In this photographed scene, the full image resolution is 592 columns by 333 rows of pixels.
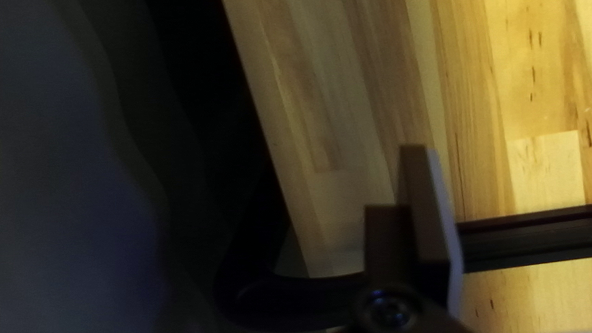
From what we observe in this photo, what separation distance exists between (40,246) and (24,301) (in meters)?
0.029

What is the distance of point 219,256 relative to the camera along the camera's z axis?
0.500m

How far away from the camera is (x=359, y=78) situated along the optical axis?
353 mm

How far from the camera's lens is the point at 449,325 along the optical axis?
9.9 cm

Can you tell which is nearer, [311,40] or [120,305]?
[311,40]

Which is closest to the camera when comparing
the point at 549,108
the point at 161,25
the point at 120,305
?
the point at 549,108

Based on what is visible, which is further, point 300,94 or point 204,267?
point 204,267

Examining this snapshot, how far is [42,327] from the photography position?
1.170ft

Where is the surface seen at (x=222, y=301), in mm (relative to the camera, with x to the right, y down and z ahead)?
(-39, 72, 392)

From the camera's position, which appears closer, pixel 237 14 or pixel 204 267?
pixel 237 14

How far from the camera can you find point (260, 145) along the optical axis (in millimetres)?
419

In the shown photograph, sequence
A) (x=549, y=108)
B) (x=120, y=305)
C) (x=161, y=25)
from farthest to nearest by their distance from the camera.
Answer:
(x=161, y=25) → (x=120, y=305) → (x=549, y=108)

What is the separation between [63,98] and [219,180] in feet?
0.475

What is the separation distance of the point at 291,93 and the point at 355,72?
0.034 metres

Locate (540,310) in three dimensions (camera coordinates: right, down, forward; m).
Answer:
(0.137, 0.080, 0.399)

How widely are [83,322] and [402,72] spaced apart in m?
0.208

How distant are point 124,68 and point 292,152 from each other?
136 mm

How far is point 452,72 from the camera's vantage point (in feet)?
1.129

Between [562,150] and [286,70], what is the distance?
5.59 inches

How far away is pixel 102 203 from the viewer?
0.414 meters

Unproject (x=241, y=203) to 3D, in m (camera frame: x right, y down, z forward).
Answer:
(-0.037, 0.026, 0.509)

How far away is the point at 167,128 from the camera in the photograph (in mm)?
485

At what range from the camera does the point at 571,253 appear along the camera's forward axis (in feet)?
1.161
